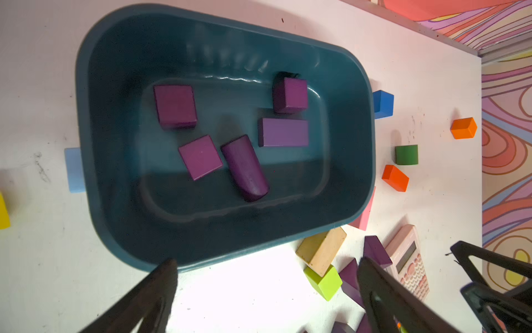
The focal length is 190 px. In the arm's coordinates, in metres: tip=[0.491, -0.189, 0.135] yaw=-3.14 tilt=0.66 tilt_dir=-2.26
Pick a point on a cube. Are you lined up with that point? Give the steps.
Cube: pixel (200, 156)
Spot straight below the gripper: (222, 220)
Error right in the image ≈ -0.024 m
Error up in the image ≈ 0.057 m
Image right, in the arm's axes = (cos(yaw), sin(yaw)) = (cos(-3.14), sin(-3.14)) = (-1.000, -0.002)
Image up, in the arm's axes = (-sin(yaw), cos(yaw)) = (0.002, -1.000)
Move = error right · image right + error up · image up = -0.024 · (-1.000, -0.002) + 0.057 · (0.002, -1.000) = (0.024, -0.057) m
New position = tip + move = (0.491, -0.189) + (0.024, -0.057) = (0.515, -0.246) m
Length of the move = √(0.024² + (-0.057)²) = 0.062 m
Lined up (within 0.02 m)? 0.062 ≥ 0.02, so no
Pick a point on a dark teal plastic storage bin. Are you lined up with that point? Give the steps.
Dark teal plastic storage bin: pixel (161, 215)
Spot straight below the gripper: (222, 220)
Error right in the image ≈ -0.054 m
Error up in the image ≈ 0.008 m
Image right, in the arm's axes = (cos(yaw), sin(yaw)) = (cos(-3.14), sin(-3.14)) = (-1.000, -0.002)
Image up, in the arm's axes = (-sin(yaw), cos(yaw)) = (0.002, -1.000)
Move = error right · image right + error up · image up = -0.054 · (-1.000, -0.002) + 0.008 · (0.002, -1.000) = (0.054, -0.008) m
New position = tip + move = (0.491, -0.189) + (0.054, -0.008) = (0.545, -0.197) m
Length of the move = √(0.054² + (-0.008)²) = 0.055 m
Lined up (within 0.02 m)? 0.055 ≥ 0.02, so no
